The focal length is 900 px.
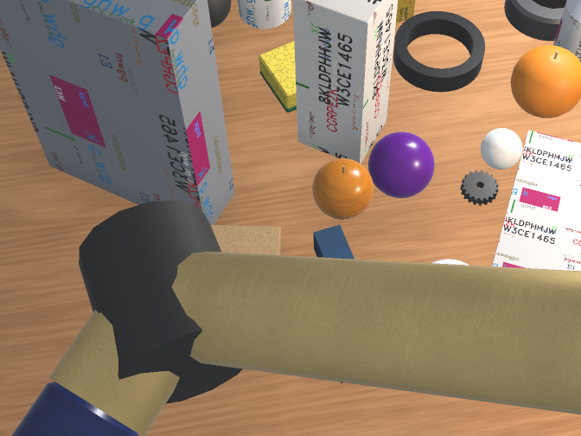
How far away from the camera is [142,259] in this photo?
498 mm

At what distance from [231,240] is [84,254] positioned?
351 millimetres

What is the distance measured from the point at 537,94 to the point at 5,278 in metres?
0.566

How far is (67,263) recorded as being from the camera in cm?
89.0

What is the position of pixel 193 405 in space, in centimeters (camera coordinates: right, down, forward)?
(-8.7, 16.7, 80.6)

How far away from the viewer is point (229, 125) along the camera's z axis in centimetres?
97.9

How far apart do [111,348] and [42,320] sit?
39.3cm

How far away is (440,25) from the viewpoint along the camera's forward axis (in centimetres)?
103.2

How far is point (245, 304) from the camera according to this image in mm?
459

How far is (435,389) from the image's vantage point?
416 mm

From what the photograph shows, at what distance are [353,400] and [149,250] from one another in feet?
1.185

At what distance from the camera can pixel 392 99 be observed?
99.3 centimetres

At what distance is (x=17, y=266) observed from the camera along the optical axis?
35.04 inches

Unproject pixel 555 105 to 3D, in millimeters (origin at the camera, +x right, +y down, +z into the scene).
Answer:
(276, -118, 927)

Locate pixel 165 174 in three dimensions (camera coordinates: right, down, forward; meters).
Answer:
(-0.117, -0.041, 0.843)

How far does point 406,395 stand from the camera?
80.4 centimetres

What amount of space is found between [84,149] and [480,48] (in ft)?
1.465
